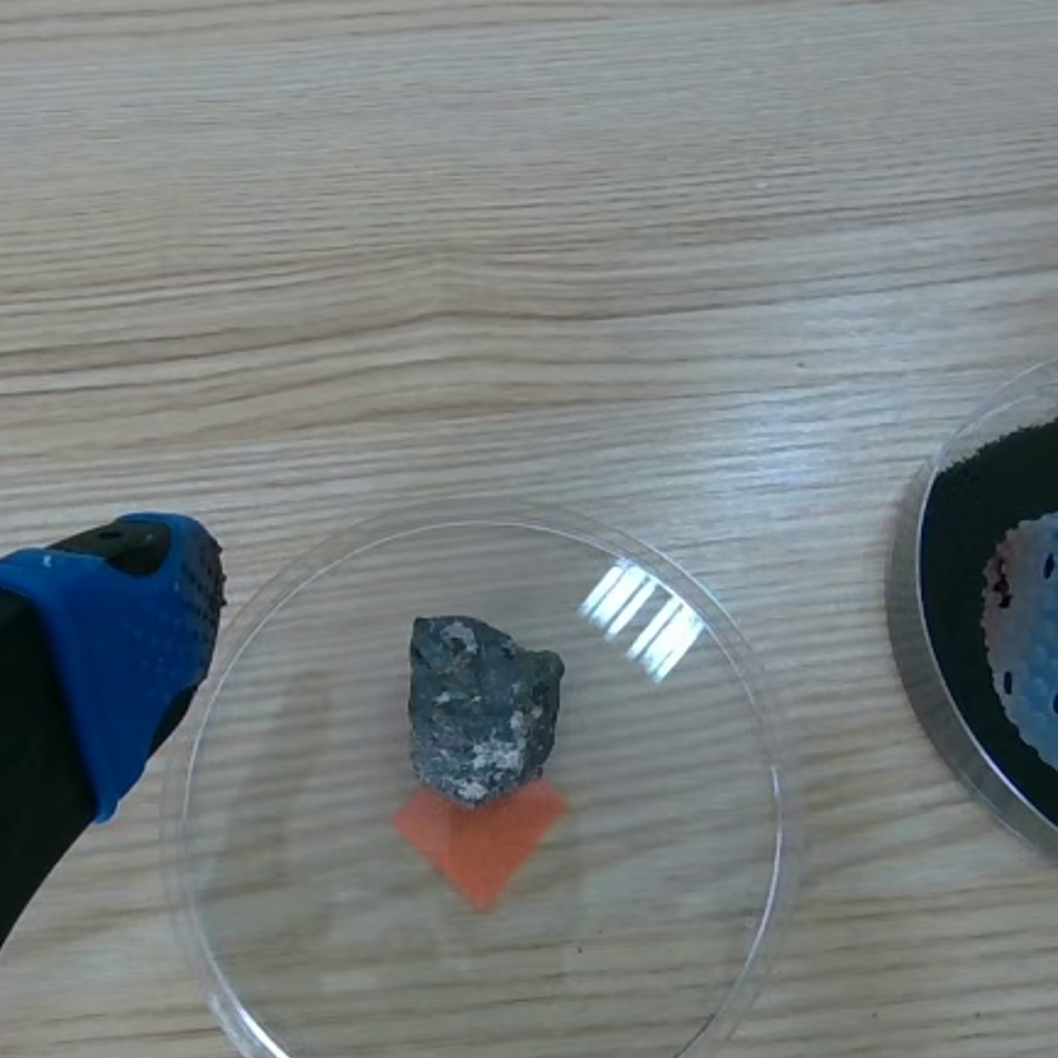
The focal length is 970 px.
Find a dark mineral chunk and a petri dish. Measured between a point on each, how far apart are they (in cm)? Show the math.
Dark mineral chunk: at (487, 692), depth ≈ 14.2 cm
Petri dish: at (394, 1003), depth ≈ 14.0 cm
Gap in the image plane ≈ 4.8 cm
Depth gap = 14.2 − 14.0 = 0.2 cm
Straight-line distance = √(gap in the image plane² + depth gap²) = √(4.8² + 0.2²) = 4.8 cm
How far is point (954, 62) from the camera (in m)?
0.197
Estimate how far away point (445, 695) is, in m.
0.142
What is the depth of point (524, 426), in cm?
16.9
